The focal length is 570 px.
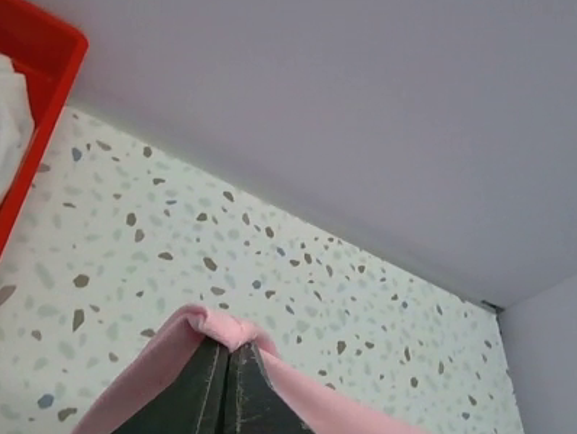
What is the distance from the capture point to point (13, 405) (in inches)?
18.77

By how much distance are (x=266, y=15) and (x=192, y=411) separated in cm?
62.6

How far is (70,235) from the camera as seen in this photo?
0.61 metres

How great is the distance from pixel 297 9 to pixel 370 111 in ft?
0.56

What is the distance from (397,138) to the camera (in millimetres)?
793

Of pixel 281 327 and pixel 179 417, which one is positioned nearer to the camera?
pixel 179 417

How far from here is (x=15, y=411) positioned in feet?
1.56

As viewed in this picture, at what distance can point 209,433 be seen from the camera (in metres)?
0.08

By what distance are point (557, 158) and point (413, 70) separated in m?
0.27

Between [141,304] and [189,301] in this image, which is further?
[189,301]

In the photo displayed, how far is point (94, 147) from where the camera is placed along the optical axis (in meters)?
0.70

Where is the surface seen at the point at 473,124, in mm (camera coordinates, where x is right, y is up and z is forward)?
(244, 122, 769)

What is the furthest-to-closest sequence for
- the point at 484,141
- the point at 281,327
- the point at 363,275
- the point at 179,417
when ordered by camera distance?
the point at 363,275, the point at 484,141, the point at 281,327, the point at 179,417

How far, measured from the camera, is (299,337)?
2.412 ft

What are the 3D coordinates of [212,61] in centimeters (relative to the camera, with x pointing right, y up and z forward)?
(-9.5, 19.1, 70.7)

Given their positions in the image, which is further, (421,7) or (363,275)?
(363,275)

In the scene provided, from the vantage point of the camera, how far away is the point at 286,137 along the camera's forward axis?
794mm

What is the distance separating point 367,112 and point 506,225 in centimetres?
33.5

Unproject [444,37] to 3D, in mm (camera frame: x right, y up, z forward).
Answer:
(180, 207, 675)

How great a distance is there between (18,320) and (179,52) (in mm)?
367

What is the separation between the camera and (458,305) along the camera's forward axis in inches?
39.98

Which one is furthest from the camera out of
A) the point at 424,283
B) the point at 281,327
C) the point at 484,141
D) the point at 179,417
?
the point at 424,283

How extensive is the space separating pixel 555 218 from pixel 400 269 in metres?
0.25
